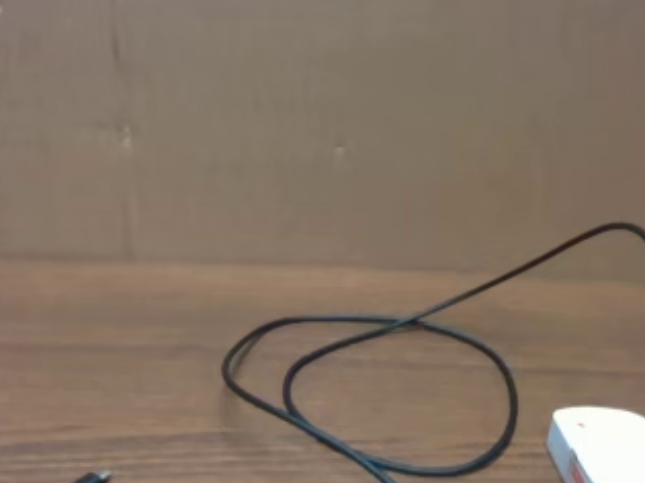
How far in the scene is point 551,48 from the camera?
561 millimetres

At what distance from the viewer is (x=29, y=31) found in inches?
22.22

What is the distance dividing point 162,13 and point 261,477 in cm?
38.6

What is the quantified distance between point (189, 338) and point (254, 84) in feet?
0.737

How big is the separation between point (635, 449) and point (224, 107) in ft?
1.375

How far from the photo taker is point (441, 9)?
0.552m

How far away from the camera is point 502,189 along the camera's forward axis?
23.85 inches

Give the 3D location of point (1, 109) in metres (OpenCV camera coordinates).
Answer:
(-0.282, -0.115, 0.588)

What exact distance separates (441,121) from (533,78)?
8.4 cm

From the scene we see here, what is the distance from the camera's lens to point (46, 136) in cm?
59.5

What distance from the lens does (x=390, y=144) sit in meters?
0.593

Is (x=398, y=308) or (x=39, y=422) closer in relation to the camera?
(x=39, y=422)

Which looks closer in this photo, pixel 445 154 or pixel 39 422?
pixel 39 422

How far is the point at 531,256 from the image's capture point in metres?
0.629

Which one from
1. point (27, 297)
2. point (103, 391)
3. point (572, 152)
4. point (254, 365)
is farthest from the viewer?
point (572, 152)

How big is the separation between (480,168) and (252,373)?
0.925 feet

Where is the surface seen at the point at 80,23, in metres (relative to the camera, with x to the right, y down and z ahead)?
(-0.201, -0.181, 0.562)

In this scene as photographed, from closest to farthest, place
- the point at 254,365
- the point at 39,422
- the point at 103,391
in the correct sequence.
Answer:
the point at 39,422, the point at 103,391, the point at 254,365

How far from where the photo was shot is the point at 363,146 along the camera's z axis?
0.594 meters

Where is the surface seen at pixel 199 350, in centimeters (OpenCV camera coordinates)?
(-9.0, 8.1, 48.6)

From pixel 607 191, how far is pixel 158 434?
17.51 inches

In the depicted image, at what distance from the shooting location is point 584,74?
568 mm

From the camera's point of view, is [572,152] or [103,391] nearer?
[103,391]
